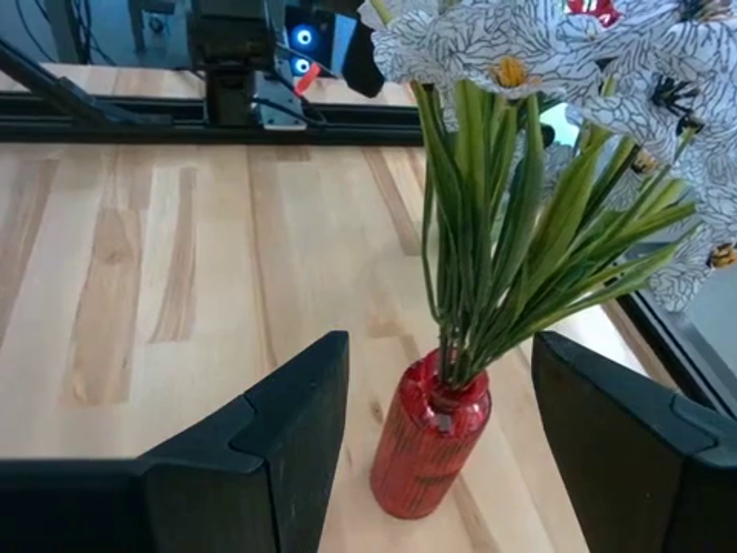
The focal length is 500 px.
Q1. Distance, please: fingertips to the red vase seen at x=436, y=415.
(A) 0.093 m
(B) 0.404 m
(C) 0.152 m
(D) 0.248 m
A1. (C) 0.152 m

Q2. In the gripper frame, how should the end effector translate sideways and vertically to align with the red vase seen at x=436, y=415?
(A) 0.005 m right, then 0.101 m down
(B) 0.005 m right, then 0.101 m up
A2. (A) 0.005 m right, then 0.101 m down

